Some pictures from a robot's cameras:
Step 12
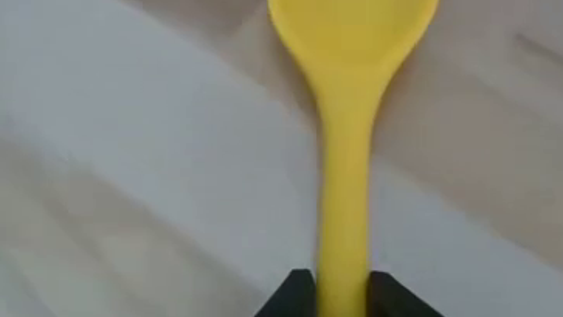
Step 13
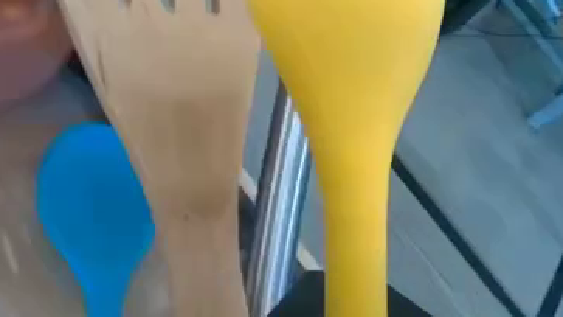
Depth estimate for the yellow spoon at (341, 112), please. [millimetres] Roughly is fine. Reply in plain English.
It's 80 mm away.
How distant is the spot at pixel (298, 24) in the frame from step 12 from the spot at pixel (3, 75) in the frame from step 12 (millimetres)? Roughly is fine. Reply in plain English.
They're about 77 mm apart.
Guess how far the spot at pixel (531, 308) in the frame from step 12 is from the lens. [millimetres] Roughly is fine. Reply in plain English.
About 109 mm from the camera.
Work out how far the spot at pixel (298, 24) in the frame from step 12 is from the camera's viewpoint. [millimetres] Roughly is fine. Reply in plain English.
It's 129 mm away.
